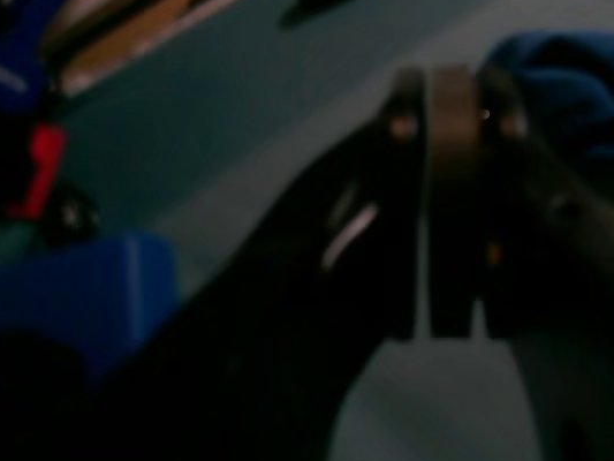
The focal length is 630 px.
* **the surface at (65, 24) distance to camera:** 42.9 centimeters
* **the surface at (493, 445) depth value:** 27.1 centimeters
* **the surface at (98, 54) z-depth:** 43.3 centimeters
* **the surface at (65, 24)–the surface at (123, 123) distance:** 8.2 centimeters
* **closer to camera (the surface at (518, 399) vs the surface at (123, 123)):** The surface at (518, 399)
